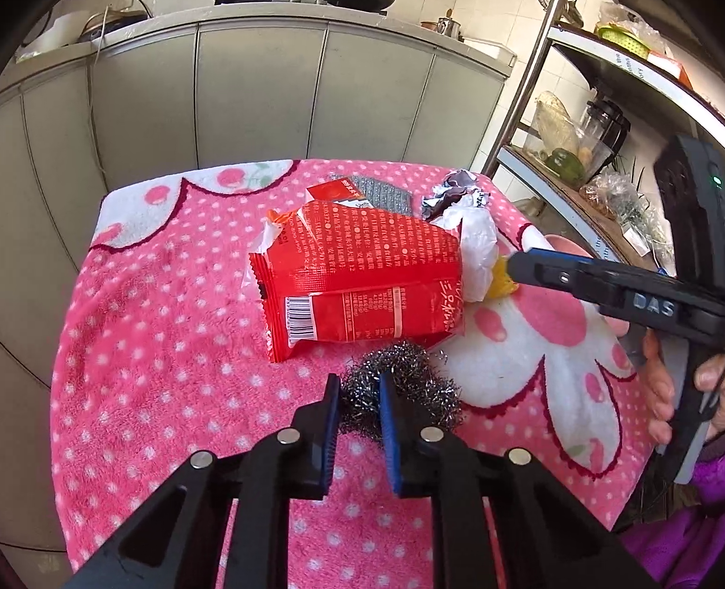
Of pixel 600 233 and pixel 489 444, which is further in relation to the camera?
pixel 600 233

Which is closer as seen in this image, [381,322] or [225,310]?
[381,322]

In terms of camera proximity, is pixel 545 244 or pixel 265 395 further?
pixel 545 244

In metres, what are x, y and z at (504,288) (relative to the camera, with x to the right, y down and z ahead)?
(0.123, -0.006, 0.228)

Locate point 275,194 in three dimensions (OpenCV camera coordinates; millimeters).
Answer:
(-85, -98, 261)

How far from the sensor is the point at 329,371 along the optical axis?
16.1cm

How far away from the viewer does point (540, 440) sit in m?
0.153

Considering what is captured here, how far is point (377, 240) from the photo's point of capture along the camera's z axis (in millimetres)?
139

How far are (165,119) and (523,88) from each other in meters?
1.026

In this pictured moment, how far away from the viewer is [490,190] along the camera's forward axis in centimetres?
37.6

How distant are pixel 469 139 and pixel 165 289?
1316mm

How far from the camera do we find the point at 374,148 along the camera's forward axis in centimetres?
102.7

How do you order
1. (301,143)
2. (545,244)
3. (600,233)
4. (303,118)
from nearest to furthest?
(545,244), (600,233), (303,118), (301,143)

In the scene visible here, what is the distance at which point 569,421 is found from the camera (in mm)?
164

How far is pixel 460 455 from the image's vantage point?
64 mm

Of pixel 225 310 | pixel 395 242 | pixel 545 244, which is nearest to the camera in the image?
pixel 395 242

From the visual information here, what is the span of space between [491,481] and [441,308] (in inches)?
4.01

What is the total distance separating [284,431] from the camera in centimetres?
7.6

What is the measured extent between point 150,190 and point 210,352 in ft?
0.686

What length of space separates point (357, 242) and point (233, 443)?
0.391ft

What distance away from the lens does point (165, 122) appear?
633 mm

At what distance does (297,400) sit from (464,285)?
0.435 feet

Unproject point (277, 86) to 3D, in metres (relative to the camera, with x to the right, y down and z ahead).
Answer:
(-0.267, -0.667, 0.711)
